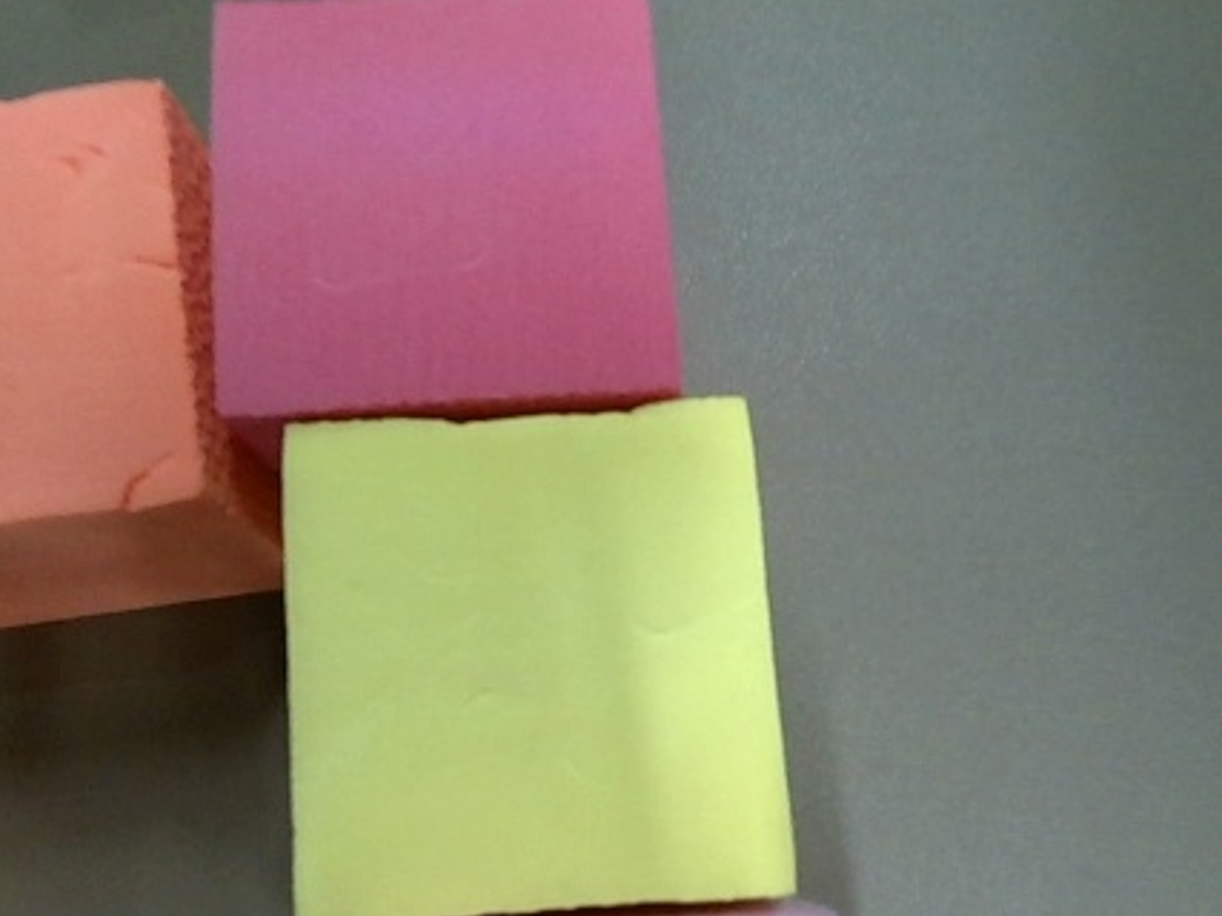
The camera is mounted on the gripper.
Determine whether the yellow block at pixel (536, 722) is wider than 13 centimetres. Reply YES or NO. NO
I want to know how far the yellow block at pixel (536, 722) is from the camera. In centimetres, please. 13.4 centimetres
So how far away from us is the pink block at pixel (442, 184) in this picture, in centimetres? 14.3 centimetres
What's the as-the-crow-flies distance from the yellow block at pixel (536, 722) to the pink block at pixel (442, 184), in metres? 0.070 metres
